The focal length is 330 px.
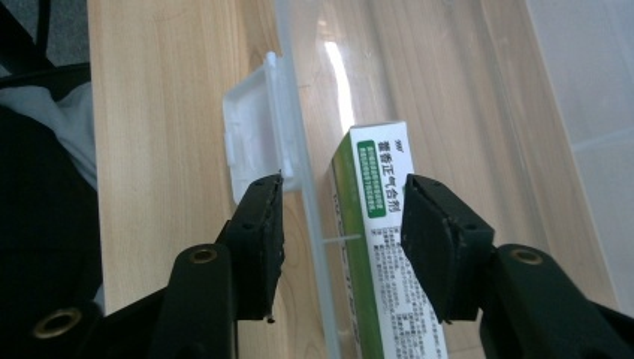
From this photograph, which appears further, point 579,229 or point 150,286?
point 579,229

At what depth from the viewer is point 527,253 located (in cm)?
6.8

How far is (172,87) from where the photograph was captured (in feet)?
0.823

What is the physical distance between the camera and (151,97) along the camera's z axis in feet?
0.814

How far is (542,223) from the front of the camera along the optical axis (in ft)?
0.816

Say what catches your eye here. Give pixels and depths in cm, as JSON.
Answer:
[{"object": "carton", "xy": [377, 225], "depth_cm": 14.6}, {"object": "latch", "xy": [250, 138], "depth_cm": 18.8}]

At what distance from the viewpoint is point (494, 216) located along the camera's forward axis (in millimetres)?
248

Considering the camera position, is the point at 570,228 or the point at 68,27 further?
the point at 68,27

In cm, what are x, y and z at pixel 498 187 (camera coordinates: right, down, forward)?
(14.3, 0.6, 25.2)

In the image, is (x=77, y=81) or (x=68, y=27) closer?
(x=77, y=81)

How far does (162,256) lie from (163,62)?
0.491 feet

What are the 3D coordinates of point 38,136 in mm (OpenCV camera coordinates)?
(-249, -39, 289)

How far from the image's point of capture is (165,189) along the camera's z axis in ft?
0.774

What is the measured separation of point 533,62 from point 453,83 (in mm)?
75

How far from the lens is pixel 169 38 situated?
0.848 ft

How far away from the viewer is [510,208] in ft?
0.818

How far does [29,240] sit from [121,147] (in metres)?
0.118

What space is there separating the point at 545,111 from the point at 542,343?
11.07 inches
